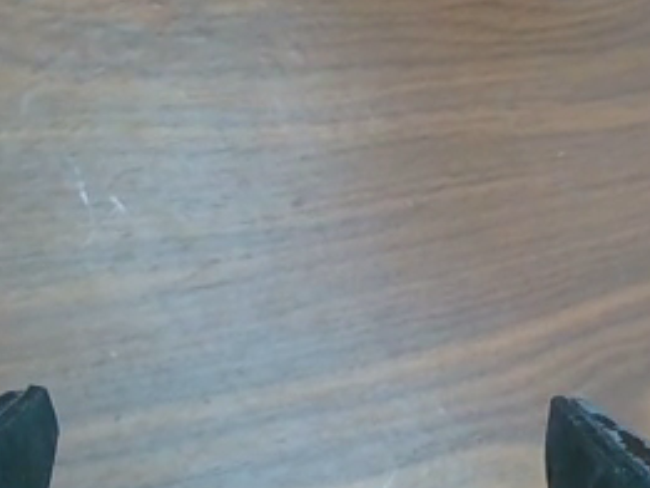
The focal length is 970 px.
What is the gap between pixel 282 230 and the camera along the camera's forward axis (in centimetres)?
32.5

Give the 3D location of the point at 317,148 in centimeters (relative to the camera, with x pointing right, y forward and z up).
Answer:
(-0.2, 33.2, 3.3)

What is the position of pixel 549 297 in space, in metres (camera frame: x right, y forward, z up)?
(0.085, 0.365, -0.020)

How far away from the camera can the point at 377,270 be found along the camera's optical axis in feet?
1.109

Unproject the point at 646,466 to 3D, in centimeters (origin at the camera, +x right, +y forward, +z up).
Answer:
(3.7, 10.9, -2.5)

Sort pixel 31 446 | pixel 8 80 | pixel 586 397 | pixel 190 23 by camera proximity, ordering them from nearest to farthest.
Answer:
pixel 31 446 → pixel 8 80 → pixel 190 23 → pixel 586 397

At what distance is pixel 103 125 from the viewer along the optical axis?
0.997 ft

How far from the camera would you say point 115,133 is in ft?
1.002

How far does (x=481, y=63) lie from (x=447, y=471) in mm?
150

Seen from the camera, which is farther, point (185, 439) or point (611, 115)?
point (611, 115)

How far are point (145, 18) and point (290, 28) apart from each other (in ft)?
0.162

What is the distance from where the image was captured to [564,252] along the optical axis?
1.212ft

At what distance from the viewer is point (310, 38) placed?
0.334m

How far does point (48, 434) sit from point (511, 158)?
0.249m

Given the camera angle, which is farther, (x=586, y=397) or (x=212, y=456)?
(x=586, y=397)

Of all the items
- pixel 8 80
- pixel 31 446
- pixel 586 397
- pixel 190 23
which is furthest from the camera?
pixel 586 397

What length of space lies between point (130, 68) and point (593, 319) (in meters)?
0.197

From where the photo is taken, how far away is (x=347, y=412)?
33.0cm

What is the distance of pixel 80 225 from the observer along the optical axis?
11.78 inches

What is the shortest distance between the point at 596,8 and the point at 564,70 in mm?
32

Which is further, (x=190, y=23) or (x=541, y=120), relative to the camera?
(x=541, y=120)

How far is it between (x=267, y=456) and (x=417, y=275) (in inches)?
3.23

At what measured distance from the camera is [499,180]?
360mm
